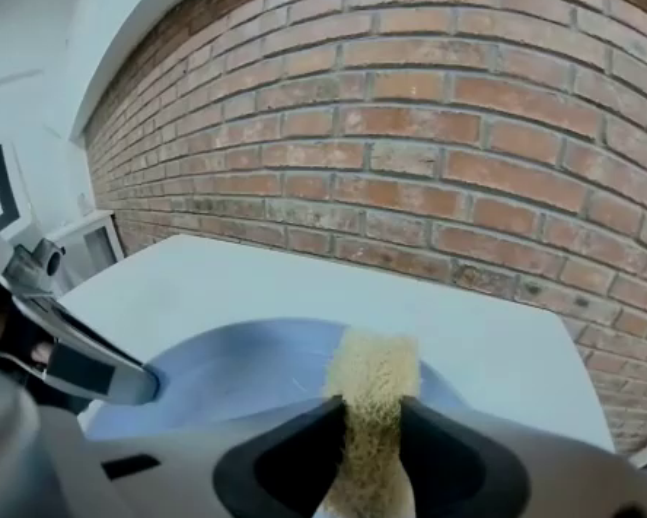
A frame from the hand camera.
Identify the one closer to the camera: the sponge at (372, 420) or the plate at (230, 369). The sponge is the nearer one.
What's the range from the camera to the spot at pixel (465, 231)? It's about 32 cm away.
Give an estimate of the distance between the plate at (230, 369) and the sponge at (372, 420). They're about 13 cm apart.
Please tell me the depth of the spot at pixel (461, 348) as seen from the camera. I'd estimate 18 cm.
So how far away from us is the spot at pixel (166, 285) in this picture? About 34 cm.
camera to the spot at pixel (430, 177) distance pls That's 32 cm.
